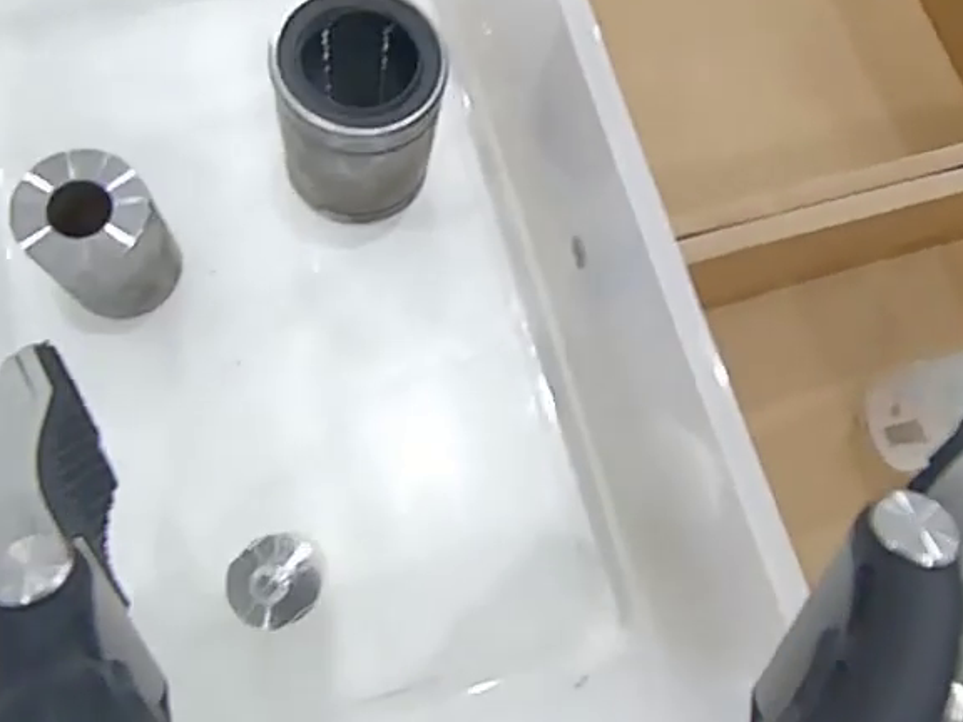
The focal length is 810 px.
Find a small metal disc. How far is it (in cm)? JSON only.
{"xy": [276, 579], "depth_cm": 20.5}
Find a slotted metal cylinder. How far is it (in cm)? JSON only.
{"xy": [92, 233], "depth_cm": 23.9}
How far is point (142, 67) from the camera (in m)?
0.295
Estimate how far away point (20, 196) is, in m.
0.226
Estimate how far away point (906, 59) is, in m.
0.348
